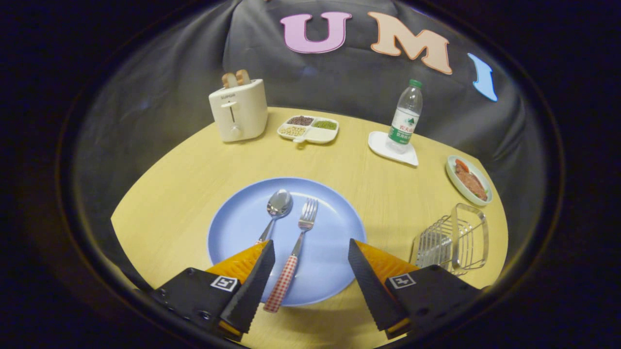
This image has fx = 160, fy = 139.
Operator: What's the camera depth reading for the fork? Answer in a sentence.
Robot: Measured from the camera, the fork is 7 in away.
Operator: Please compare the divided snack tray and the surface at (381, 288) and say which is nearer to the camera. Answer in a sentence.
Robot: In the depth comparison of the divided snack tray and the surface at (381, 288), the closer one is the surface at (381, 288).
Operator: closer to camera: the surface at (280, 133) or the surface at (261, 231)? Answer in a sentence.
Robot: Between the surface at (280, 133) and the surface at (261, 231), the lens is nearest to the surface at (261, 231).
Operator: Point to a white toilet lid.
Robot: I can't see the white toilet lid here.
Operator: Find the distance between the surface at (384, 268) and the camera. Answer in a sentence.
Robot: Looking through the camera, the surface at (384, 268) is about 3 in away.
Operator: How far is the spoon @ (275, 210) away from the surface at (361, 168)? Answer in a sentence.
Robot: Measured in 3D, the distance from the spoon @ (275, 210) to the surface at (361, 168) is 8 in.
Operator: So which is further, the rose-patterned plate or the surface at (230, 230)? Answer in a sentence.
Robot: This photo doesn't show any rose-patterned plate.
